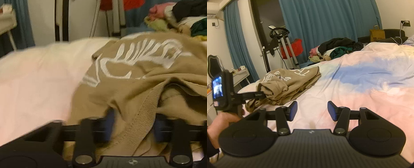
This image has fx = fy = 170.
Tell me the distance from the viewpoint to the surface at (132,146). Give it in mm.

122

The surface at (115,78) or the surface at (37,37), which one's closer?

surface at (115,78)

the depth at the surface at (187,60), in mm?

165

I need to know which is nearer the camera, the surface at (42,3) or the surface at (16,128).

surface at (16,128)

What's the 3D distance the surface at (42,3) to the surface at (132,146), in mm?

1717

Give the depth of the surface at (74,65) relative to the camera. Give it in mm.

363

